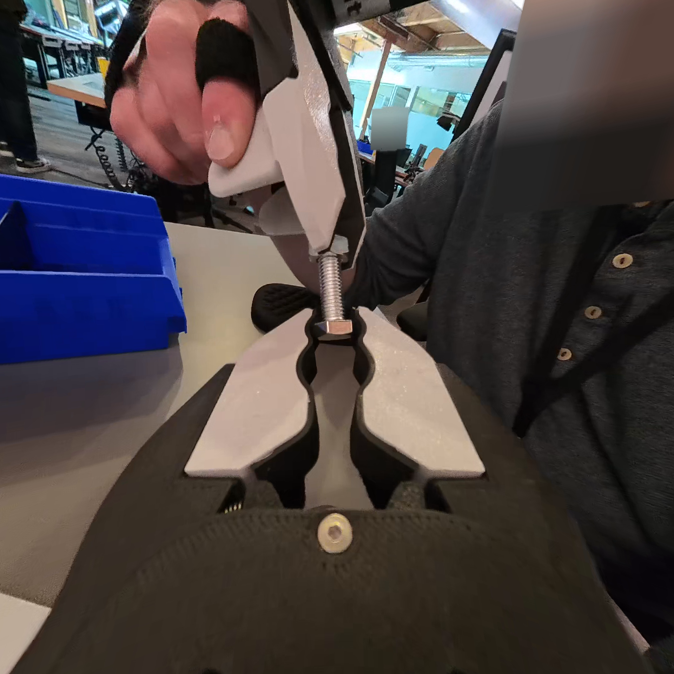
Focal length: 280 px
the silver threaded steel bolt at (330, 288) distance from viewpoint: 11 centimeters
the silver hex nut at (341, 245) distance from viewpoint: 12 centimeters
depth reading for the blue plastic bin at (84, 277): 23 centimeters
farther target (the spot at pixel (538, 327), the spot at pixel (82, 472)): the spot at pixel (538, 327)
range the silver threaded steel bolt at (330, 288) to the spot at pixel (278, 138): 6 centimeters
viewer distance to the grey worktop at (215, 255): 52 centimeters
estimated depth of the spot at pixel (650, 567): 25 centimeters
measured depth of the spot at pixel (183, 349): 33 centimeters
